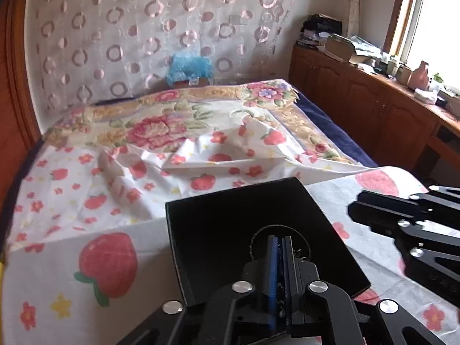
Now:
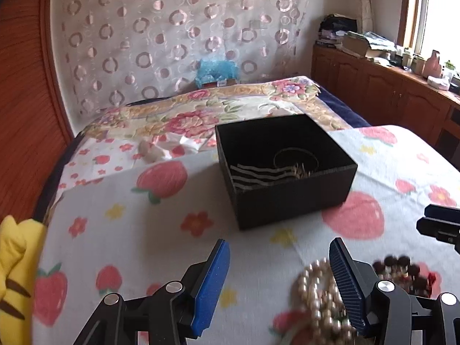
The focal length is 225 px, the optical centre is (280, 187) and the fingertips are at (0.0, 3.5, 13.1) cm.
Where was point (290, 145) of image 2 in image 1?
[272, 223]
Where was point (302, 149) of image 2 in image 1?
[288, 227]
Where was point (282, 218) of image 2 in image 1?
[265, 341]
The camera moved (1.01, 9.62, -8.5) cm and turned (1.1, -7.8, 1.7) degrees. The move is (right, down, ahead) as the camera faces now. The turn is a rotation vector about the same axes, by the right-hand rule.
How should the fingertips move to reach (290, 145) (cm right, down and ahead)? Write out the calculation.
Match in image 1: (272, 223)
Lens distortion: small
Corrected for the turn = (272, 223) rotated by (-1.1, 7.8, -1.7) degrees = (304, 227)
Disparity in y = 227 - 145 = 82 px
Pixels from centre = 227 - 187 = 40 px
Depth = (focal length · move down - pixels from centre · move ahead) / disparity = (225 · 9.62 - 40 · (-8.5)) / 82 = (2164.5 - (-340)) / 82 = 2504.5 / 82 = 30.5 cm
Right of the camera = (x - centre x) · depth / focal length = (290 - 280) · 30.5 / 225 = 1.4 cm
Down from the camera = (y - centre y) · depth / focal length = (145 - 187) · 30.5 / 225 = -5.7 cm
Offset = (right, down, depth) - fingertips = (1.4, -5.7, 30.5) - (0.0, 3.5, 13.1) = (1.4, -9.2, 17.4) cm
Would closing now pinch that exact spot? no
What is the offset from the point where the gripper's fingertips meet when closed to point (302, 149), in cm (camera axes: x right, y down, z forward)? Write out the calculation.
Match in image 1: (288, 227)
Lens distortion: small
Corrected for the turn = (288, 227) rotated by (-1.1, 7.8, -1.7) degrees = (320, 231)
Disparity in y = 231 - 149 = 82 px
Pixels from centre = 231 - 187 = 44 px
Depth = (focal length · move down - pixels from centre · move ahead) / disparity = (225 · 9.62 - 44 · (-8.5)) / 82 = (2164.5 - (-374)) / 82 = 2538.5 / 82 = 31.0 cm
Right of the camera = (x - centre x) · depth / focal length = (302 - 280) · 31.0 / 225 = 3.0 cm
Down from the camera = (y - centre y) · depth / focal length = (149 - 187) · 31.0 / 225 = -5.2 cm
Offset = (right, down, depth) - fingertips = (3.0, -5.2, 31.0) - (0.0, 3.5, 13.1) = (3.0, -8.7, 17.9) cm
Would closing now pinch that exact spot? no
